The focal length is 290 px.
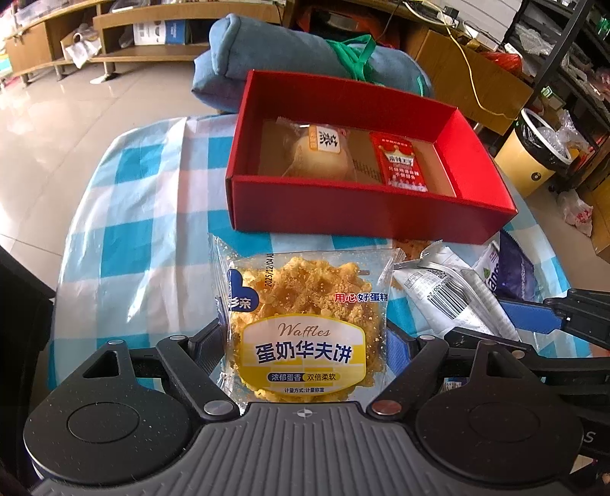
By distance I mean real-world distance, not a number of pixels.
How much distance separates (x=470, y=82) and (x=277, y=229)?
2.833ft

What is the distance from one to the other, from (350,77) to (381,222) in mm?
255

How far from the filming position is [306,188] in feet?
0.670

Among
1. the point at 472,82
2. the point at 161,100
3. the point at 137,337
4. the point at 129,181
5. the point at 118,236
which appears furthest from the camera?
the point at 161,100

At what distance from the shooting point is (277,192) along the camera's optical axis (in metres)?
0.207

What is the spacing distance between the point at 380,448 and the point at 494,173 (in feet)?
1.069

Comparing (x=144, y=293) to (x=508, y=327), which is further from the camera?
(x=144, y=293)

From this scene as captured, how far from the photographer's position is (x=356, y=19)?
25.13 inches

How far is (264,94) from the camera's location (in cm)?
30.1

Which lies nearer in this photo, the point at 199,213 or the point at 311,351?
the point at 311,351

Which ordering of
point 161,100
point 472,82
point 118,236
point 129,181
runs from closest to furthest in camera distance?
point 118,236
point 129,181
point 472,82
point 161,100

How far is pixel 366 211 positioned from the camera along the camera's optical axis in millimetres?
233

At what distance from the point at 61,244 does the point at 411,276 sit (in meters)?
0.680

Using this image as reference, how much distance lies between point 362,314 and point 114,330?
0.655 ft

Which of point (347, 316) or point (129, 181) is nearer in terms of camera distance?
point (347, 316)

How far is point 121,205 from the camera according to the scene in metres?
0.244

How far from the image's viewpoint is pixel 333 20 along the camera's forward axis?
0.669 meters

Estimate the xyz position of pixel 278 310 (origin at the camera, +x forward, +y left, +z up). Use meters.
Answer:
(0.123, 0.011, -0.023)

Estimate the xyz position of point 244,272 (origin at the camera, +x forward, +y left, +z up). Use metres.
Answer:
(0.124, 0.027, -0.007)

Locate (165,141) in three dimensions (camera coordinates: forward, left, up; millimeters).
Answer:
(289, 165, 137)

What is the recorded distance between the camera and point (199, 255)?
23.6 centimetres

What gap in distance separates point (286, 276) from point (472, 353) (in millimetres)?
85

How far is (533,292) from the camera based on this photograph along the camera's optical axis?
0.822 feet
